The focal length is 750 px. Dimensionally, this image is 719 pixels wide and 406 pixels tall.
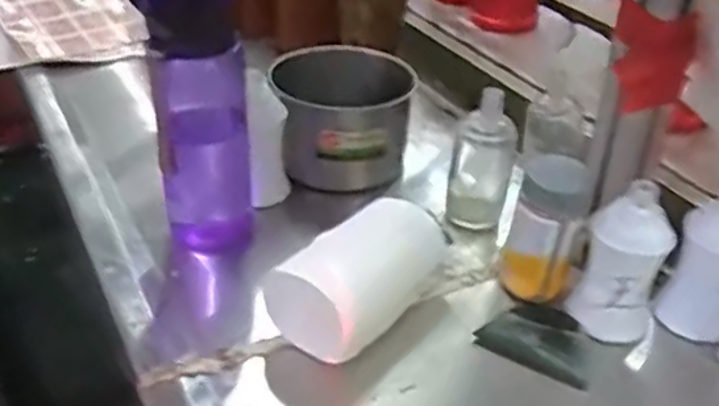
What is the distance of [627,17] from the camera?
53.5 centimetres

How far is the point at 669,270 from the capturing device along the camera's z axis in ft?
1.872

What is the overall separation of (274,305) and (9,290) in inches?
57.03

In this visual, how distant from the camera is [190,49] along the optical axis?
0.526m

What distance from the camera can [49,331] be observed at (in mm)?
1849

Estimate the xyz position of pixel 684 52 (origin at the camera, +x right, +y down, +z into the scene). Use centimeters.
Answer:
(23.4, -10.9, 54.1)

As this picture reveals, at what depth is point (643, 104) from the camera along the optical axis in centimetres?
54.6

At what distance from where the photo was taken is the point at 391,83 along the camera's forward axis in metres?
0.717

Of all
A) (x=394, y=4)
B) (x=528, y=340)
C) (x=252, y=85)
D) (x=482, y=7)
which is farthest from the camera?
(x=482, y=7)

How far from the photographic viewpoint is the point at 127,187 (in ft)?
3.522

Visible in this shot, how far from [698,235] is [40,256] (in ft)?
5.091

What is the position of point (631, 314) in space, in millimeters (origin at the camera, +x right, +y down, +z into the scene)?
(201, 82, 555)

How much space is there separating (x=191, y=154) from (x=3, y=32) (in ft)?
1.699

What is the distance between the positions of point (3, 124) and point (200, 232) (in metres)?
0.760

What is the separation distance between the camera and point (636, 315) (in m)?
0.555

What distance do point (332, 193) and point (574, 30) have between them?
1.473 feet

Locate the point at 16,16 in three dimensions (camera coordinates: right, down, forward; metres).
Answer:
(-0.428, -0.232, 0.934)

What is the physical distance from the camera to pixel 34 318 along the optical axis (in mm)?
1819

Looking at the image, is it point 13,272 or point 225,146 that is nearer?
point 225,146

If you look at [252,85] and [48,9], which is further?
[48,9]

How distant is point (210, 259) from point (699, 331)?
15.41 inches

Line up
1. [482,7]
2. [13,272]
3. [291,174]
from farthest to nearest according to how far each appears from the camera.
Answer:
[13,272] → [482,7] → [291,174]

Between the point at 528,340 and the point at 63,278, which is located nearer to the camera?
the point at 528,340
